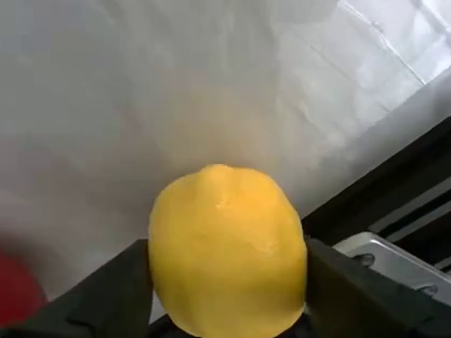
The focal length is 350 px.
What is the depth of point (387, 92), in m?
0.10
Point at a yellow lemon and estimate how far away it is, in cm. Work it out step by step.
Pixel: (226, 242)
Edge pixels: (149, 256), (305, 256)
Span in pixels = 305 - 149 = 156 px
True span: about 4.2 cm
Distance = focal length * true span / span in pixels = 350 * 4.2 / 156 = 9.4 cm
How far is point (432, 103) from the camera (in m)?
0.11
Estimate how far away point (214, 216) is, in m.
0.09
